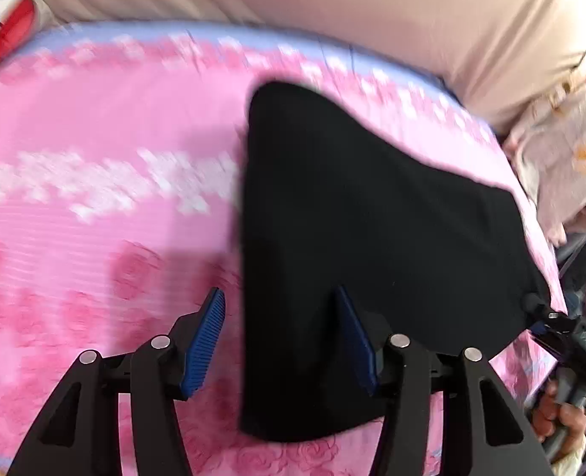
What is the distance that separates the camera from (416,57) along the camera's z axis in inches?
16.97

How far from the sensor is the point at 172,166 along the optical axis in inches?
7.79

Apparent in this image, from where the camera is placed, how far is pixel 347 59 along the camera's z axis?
16.78 inches

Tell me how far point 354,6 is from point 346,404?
523mm

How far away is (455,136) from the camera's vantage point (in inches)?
17.71

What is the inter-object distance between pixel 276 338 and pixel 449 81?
71.1cm

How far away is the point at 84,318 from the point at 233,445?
12.0 centimetres

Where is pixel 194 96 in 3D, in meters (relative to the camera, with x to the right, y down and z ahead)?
(-0.111, -0.161, 0.253)

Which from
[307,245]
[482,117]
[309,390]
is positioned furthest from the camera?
[482,117]

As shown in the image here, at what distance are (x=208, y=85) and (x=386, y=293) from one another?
0.30 m

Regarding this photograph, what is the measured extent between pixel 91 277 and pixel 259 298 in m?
0.12

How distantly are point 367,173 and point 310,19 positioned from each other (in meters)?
0.38

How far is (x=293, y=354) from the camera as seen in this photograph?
4.82 inches

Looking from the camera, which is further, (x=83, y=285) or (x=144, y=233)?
(x=144, y=233)

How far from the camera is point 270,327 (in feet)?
0.42

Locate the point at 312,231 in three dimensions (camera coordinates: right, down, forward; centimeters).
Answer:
(1.2, -0.4, 15.2)

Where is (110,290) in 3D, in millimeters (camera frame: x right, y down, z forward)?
(-116, 36, 137)

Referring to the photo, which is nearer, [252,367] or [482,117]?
[252,367]

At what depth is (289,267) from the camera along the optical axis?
0.14m

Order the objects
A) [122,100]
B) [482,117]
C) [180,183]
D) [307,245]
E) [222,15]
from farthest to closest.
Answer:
1. [482,117]
2. [222,15]
3. [122,100]
4. [180,183]
5. [307,245]

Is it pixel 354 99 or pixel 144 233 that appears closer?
pixel 144 233

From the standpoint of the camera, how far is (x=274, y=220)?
0.15 m

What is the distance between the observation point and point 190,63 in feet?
0.94
